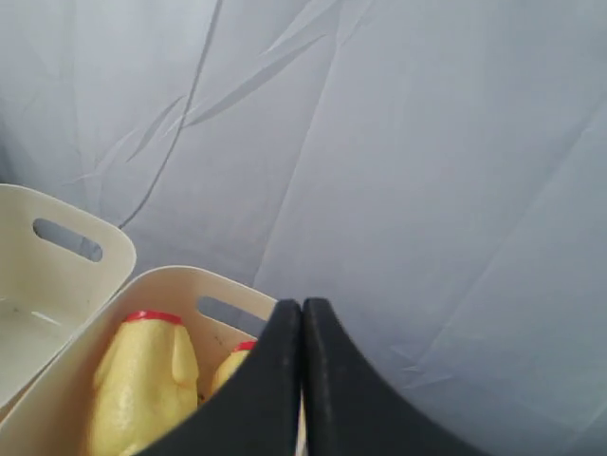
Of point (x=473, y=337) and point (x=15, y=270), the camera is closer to point (x=15, y=270).
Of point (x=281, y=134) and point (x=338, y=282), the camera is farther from point (x=338, y=282).
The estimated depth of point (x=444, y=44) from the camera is 16.8 inches.
